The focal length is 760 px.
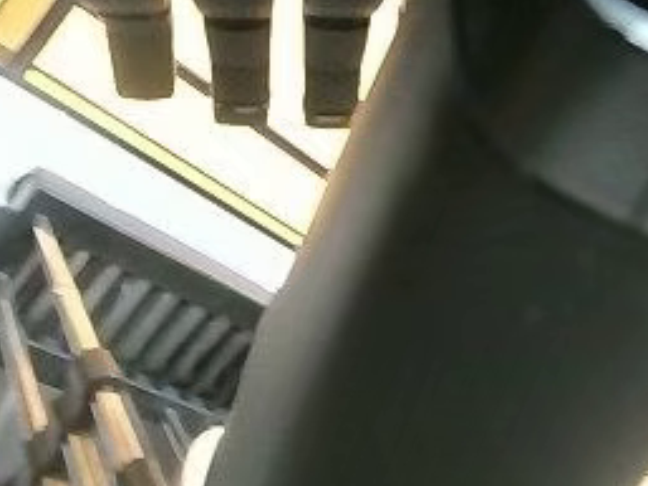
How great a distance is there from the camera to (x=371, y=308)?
0.214 feet

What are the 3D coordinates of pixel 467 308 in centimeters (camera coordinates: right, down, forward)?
(1.1, 0.5, 6.2)

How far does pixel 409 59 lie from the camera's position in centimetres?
6.1

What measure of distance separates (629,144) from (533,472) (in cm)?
3.2

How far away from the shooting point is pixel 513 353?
2.48 inches

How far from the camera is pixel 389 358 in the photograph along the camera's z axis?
0.067 meters

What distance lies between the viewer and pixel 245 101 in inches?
5.98

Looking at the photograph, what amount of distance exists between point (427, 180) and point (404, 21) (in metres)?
0.014

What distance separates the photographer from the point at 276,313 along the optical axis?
3.06 inches

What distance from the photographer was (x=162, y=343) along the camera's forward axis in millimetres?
439

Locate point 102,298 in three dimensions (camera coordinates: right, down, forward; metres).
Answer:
(-0.118, 0.029, 0.412)

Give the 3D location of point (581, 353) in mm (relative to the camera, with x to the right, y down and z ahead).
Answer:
(20, 9, 61)

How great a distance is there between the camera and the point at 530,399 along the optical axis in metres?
0.065

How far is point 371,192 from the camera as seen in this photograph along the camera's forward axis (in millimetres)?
63
